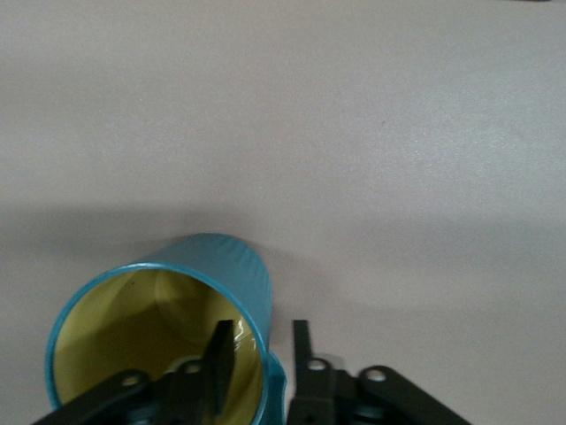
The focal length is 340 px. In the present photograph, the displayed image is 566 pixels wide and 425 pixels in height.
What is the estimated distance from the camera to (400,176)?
0.671ft

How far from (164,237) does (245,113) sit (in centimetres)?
8.9

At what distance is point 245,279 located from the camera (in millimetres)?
157

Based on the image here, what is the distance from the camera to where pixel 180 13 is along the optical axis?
0.198 m

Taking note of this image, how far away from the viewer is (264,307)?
16.0 centimetres

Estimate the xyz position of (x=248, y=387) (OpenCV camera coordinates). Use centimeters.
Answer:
(-1.8, 8.5, 16.6)

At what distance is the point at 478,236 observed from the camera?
0.679 ft

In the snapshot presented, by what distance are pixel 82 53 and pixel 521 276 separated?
299 mm

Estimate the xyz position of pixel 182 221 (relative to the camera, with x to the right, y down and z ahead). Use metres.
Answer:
(-0.062, 0.005, 0.206)

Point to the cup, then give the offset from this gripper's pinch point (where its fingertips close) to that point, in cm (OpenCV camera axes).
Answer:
(172, 328), offset (-5.8, 1.1, 4.5)

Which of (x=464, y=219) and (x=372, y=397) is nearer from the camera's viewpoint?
(x=372, y=397)

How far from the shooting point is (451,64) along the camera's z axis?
0.200 m

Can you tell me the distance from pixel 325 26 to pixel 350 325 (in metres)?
0.179

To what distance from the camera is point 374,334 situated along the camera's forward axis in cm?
21.2

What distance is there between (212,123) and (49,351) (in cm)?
13.6

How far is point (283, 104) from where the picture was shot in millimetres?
200
